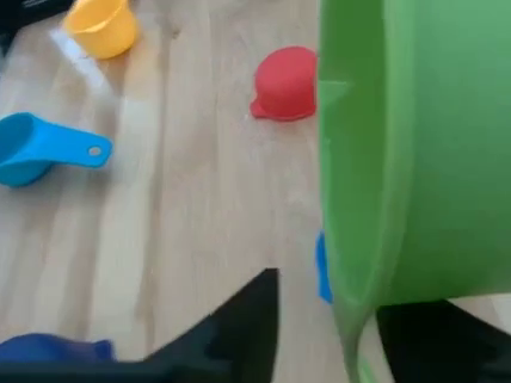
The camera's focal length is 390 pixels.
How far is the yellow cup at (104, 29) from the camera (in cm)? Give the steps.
Actual size ≈ 7.2 cm
Endpoints: (65, 29), (137, 29)
Size in the image = 137 - 65 = 72 px
Depth = focal length · actual size / size in the image = 390 · 7.2 / 72 = 39.0 cm
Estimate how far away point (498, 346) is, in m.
0.063
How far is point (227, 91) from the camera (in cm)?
33.8
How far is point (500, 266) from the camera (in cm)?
7.2
